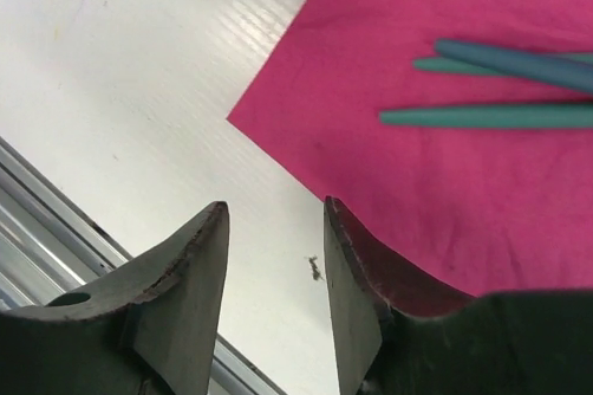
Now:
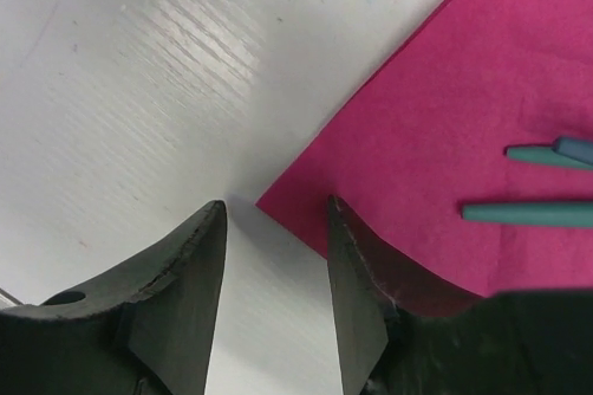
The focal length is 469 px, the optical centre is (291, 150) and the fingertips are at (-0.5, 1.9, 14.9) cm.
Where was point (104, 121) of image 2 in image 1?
[126, 58]
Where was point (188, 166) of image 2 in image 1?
[181, 90]
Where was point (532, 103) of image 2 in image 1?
[427, 17]
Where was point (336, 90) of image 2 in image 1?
[277, 22]
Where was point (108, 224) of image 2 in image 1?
[131, 140]
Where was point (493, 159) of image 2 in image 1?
[403, 69]
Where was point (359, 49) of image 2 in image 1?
out of view
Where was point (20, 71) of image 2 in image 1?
[73, 24]
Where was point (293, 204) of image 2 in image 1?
[254, 117]
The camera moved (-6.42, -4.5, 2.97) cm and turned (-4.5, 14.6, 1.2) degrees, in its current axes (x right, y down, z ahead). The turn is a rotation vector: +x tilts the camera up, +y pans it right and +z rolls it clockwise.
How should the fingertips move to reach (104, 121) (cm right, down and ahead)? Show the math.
Match in image 1: (126, 58)
Lens distortion: small
With the camera's turn undone = (126, 58) rotated by (4.5, -14.6, -1.2) degrees = (-33, 8)
Disparity in x = -33 - 104 = -137 px
Pixels from centre = -33 - 291 = -324 px
Depth = (focal length * move right - pixels from centre * move ahead) / disparity = (469 * (-6.42) - (-324) * 2.97) / (-137) = (-3010.98 - (-962.28)) / (-137) = -2048.7 / (-137) = 15.0 cm
Right of the camera = (x - centre x) * depth / focal length = (104 - 291) * 15.0 / 469 = -6.0 cm
Down from the camera = (y - centre y) * depth / focal length = (121 - 150) * 15.0 / 469 = -0.9 cm
Offset = (right, down, depth) - fingertips = (-6.0, -0.9, 15.0) - (-0.5, 1.9, 14.9) = (-5.5, -2.8, 0.1) cm
Between the fingers? no
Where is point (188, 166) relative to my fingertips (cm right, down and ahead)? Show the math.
Match in image 1: (181, 90)
Lens distortion: small
With the camera's turn undone = (181, 90) rotated by (4.5, -14.6, -1.2) degrees = (39, 48)
Disparity in x = 39 - 188 = -149 px
Pixels from centre = 39 - 291 = -252 px
Depth = (focal length * move right - pixels from centre * move ahead) / disparity = (469 * (-6.42) - (-252) * 2.97) / (-149) = (-3010.98 - (-748.44)) / (-149) = -2262.54 / (-149) = 15.2 cm
Right of the camera = (x - centre x) * depth / focal length = (188 - 291) * 15.2 / 469 = -3.3 cm
Down from the camera = (y - centre y) * depth / focal length = (166 - 150) * 15.2 / 469 = 0.5 cm
Offset = (right, down, depth) - fingertips = (-3.3, 0.5, 15.2) - (-0.5, 1.9, 14.9) = (-2.8, -1.4, 0.3) cm
Between the fingers? maybe
